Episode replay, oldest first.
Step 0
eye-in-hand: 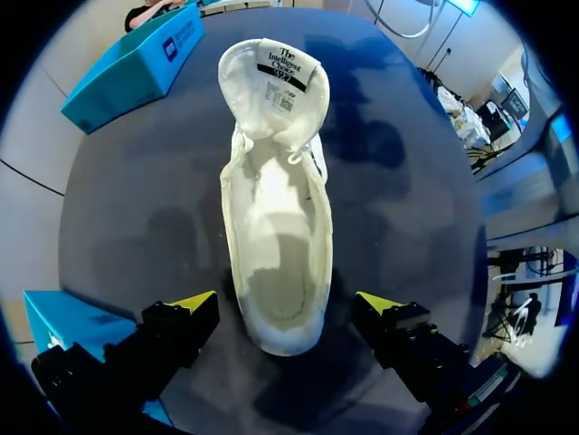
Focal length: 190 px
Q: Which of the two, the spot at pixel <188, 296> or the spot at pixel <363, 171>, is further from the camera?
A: The spot at pixel <363, 171>
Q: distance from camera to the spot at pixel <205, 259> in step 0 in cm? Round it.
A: About 21 cm
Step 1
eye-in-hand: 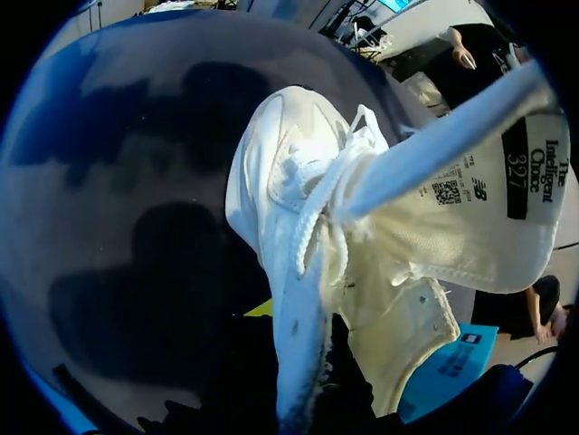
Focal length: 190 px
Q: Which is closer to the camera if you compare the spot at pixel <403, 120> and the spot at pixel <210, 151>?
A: The spot at pixel <210, 151>
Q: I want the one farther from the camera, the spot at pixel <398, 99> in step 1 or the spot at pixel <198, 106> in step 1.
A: The spot at pixel <398, 99> in step 1
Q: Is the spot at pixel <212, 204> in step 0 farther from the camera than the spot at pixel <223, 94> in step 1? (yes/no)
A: Yes
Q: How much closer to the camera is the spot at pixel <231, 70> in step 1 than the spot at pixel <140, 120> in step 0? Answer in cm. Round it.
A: 10 cm
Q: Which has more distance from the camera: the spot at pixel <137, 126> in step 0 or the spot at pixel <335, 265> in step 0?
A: The spot at pixel <137, 126> in step 0
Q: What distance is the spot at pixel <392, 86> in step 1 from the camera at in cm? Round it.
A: About 30 cm
